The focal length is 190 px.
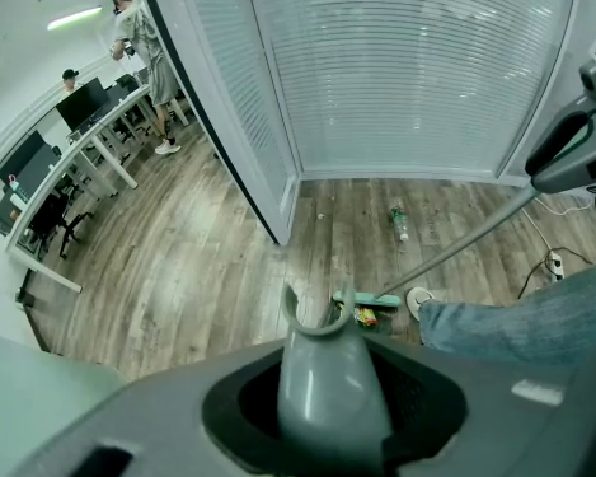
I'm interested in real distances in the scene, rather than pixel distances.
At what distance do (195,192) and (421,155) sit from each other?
151.4 centimetres

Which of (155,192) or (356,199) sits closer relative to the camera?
(356,199)

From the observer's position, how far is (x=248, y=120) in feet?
1.967

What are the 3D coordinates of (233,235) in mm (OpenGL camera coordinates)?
(-351, 15, -1028)

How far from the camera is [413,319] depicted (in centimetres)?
59.7

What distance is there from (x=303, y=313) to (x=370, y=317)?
25.7 cm

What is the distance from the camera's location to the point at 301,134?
915 mm

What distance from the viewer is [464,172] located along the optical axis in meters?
0.853

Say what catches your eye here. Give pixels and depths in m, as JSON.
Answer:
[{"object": "grey dustpan handle", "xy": [322, 366], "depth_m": 0.070}]

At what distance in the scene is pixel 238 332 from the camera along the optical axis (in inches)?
29.02

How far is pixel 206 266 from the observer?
3.145 ft

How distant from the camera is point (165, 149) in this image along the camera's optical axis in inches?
81.83

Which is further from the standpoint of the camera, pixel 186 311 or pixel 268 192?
pixel 186 311

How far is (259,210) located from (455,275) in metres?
0.832

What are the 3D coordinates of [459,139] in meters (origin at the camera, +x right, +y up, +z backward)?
(0.804, 0.521, -0.720)

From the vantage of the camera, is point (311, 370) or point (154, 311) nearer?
point (311, 370)

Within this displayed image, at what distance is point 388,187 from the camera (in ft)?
3.169

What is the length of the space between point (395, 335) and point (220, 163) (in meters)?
1.658
